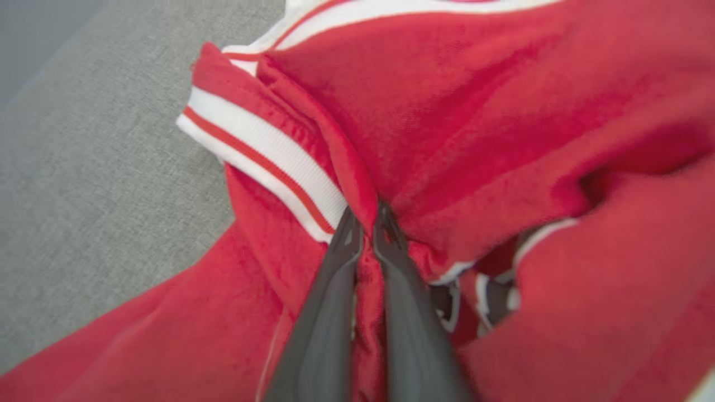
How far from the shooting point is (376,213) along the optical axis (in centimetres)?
9.0

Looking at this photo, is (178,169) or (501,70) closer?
(501,70)

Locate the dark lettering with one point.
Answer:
[492, 291]

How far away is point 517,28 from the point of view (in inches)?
2.65

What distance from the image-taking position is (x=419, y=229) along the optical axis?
84mm

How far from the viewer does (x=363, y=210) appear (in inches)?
3.44

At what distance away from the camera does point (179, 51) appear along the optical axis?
0.465 feet

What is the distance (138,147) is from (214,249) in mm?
69

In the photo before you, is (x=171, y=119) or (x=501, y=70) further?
(x=171, y=119)

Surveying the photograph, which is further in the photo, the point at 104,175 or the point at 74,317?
the point at 104,175

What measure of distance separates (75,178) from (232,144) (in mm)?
90

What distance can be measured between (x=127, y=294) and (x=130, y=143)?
0.07 metres

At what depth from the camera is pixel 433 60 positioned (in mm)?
70

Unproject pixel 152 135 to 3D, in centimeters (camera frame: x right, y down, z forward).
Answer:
(-9.4, -2.6, 12.2)

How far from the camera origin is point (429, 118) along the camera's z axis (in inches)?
2.93

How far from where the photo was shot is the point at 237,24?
0.480 ft

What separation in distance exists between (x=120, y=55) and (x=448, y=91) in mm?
181

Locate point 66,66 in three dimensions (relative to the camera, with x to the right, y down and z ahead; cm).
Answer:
(-17.2, -7.5, 15.1)
